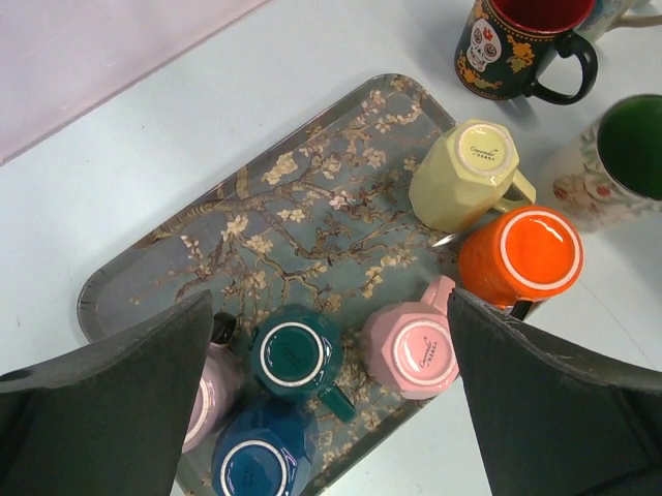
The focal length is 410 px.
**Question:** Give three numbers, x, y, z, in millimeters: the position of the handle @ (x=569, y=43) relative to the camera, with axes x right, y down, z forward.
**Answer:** (224, -197, 381)

